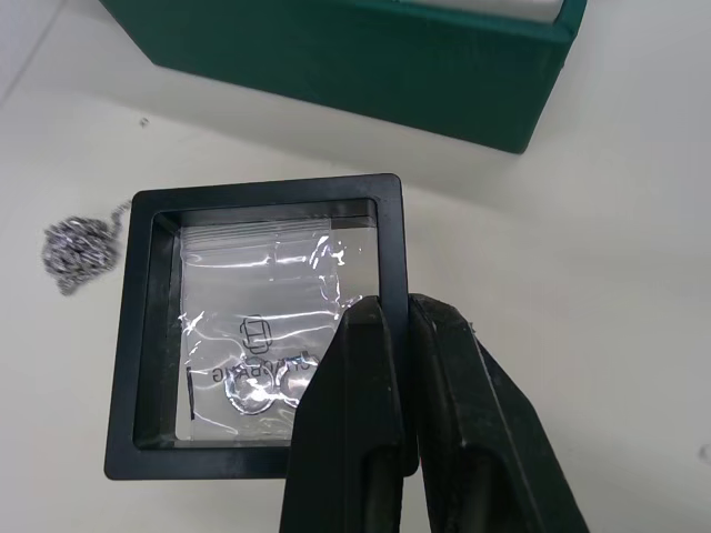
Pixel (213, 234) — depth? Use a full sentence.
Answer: Measured from the camera, pixel (213, 234) is 11.2 centimetres away.
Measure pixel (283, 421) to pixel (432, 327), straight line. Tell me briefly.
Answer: Straight-line distance, pixel (283, 421) to pixel (432, 327): 4.4 centimetres.
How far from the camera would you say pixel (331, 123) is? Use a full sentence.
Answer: From the viewpoint of this photo, pixel (331, 123) is 18.0 centimetres away.
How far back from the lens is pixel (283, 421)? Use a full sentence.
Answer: Judging by eye, pixel (283, 421) is 10.0 centimetres from the camera.
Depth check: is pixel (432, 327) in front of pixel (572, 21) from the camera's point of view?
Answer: Yep.
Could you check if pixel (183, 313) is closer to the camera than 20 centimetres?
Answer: Yep.
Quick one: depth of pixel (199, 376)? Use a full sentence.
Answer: Along the camera's viewing axis, pixel (199, 376) is 10.5 centimetres out.
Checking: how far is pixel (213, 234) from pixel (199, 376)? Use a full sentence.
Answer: Between pixel (213, 234) and pixel (199, 376), the distance is 3.5 centimetres.
